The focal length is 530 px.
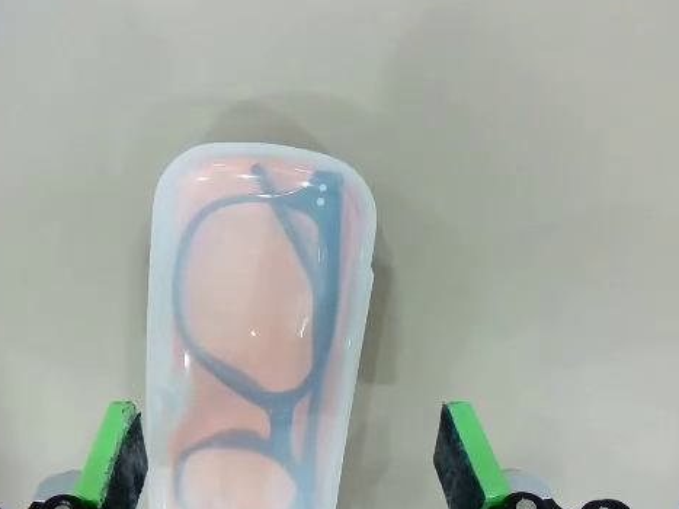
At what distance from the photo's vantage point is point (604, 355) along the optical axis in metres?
0.179

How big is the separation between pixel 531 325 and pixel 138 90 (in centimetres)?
15.2

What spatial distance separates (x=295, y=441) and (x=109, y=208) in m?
0.094

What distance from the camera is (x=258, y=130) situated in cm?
15.8

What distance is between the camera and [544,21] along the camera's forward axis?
0.512ft

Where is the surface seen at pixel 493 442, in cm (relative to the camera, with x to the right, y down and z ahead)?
(5.8, 7.0, 18.3)

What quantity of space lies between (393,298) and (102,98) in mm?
115

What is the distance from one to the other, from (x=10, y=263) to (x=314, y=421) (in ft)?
0.387

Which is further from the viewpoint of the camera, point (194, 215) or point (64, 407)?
point (64, 407)

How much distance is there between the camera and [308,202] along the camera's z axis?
0.140 meters

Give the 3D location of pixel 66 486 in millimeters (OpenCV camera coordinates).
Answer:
(-61, 51, 99)

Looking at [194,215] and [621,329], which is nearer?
[194,215]

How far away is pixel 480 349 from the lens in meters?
0.175

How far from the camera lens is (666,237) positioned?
0.172m

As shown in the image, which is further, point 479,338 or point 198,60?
point 479,338

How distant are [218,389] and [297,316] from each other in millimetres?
32

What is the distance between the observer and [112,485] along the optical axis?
10.3cm

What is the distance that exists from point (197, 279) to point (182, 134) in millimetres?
48

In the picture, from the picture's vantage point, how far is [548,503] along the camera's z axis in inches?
3.81

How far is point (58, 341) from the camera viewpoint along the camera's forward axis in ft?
0.544

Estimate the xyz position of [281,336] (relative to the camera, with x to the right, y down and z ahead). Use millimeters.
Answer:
(-16, 23, 145)
